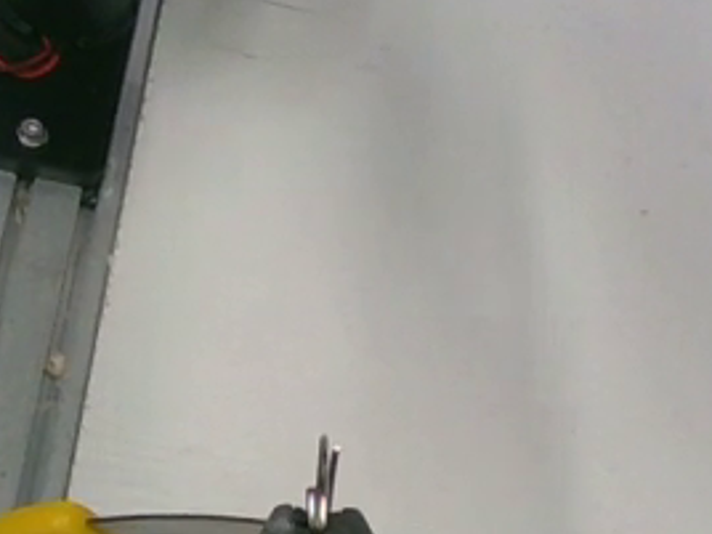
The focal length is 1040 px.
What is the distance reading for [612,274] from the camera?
0.545 metres

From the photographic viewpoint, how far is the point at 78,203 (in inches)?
19.01

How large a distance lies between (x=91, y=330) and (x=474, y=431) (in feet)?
0.585

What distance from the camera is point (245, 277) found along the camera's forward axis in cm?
48.4

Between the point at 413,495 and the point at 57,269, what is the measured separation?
0.188m

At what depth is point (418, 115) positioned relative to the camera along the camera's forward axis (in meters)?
0.566

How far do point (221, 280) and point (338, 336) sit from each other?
2.35 inches

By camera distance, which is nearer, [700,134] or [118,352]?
[118,352]

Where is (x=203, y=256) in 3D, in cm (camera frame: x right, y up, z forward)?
(-7.1, 0.4, 48.4)

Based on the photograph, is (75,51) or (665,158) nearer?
(75,51)

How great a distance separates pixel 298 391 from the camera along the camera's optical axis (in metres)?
0.460

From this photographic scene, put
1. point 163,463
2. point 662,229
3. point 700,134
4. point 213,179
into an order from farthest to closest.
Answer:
1. point 700,134
2. point 662,229
3. point 213,179
4. point 163,463

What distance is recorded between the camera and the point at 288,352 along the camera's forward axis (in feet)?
1.541

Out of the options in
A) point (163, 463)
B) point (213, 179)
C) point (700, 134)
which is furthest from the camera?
point (700, 134)

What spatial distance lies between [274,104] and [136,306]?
14.1 centimetres

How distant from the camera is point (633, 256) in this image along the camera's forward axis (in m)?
0.556

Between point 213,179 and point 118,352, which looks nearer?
point 118,352

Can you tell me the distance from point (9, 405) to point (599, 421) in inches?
10.70

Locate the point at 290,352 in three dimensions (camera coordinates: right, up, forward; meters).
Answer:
(-0.030, -0.039, 0.470)

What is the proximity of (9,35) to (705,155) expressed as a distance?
38.3cm

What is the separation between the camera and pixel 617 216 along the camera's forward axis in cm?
56.7

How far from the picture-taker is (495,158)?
565 mm

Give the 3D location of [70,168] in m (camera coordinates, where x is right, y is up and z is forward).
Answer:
(-0.131, 0.044, 0.482)
